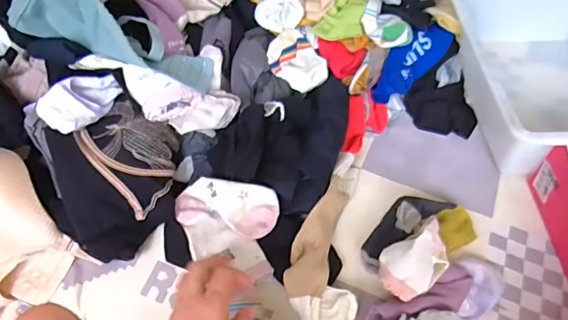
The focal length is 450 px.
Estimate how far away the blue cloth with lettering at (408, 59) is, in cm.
71.4
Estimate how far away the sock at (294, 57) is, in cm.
65.6
